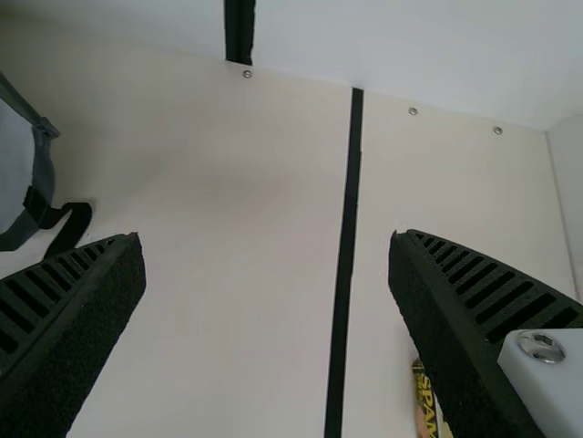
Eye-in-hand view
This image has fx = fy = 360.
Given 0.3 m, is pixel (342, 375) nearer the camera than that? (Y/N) N
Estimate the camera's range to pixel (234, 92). approx. 0.507 m
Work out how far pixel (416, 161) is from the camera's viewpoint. approx. 0.507 m
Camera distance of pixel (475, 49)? approx. 0.462 m
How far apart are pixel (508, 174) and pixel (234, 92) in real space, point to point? approx. 0.418 m
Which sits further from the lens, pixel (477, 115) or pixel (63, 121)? pixel (477, 115)
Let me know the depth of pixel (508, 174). approx. 0.525 m
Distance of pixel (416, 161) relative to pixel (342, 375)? approx. 0.305 m
